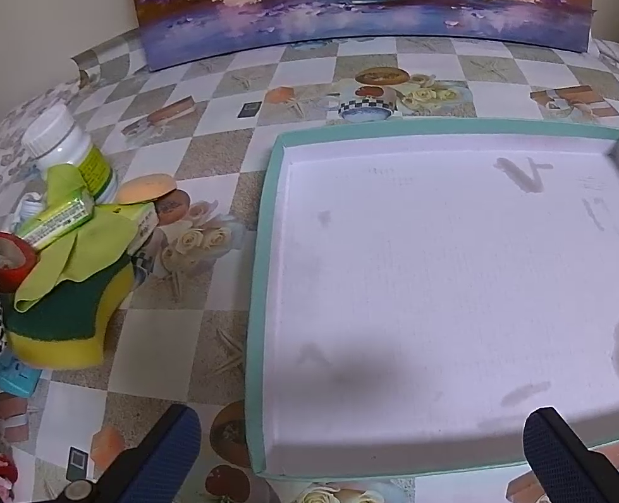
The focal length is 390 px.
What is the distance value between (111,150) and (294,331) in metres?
0.32

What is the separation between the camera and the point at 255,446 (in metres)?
0.17

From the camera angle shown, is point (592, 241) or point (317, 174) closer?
point (592, 241)

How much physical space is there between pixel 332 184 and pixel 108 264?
16.8cm

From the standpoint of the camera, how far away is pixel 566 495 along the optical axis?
0.06 m

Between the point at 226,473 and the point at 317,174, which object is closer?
the point at 226,473

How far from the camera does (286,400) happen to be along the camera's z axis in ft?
0.65

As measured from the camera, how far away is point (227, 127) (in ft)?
1.16

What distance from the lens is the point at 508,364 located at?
18.5 centimetres

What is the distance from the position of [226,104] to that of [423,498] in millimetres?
381

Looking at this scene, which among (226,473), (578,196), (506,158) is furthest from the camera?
(506,158)

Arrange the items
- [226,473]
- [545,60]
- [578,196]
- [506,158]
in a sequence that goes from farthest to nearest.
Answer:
[545,60] > [506,158] > [578,196] > [226,473]

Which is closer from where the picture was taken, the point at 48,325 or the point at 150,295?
the point at 48,325

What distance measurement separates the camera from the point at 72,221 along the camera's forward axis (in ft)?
0.83

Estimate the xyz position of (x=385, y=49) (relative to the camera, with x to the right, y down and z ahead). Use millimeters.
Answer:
(78, -232, 394)

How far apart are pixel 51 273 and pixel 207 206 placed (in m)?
0.13

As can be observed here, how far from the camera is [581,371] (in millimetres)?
171

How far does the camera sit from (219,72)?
42.9 centimetres

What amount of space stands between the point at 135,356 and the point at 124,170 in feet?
0.67

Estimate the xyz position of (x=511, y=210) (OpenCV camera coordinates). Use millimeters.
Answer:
(136, -31, 240)

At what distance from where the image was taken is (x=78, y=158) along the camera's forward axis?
285 mm

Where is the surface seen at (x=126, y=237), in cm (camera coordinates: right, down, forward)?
(-13.0, -1.2, 25.6)

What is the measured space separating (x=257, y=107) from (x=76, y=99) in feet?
1.24
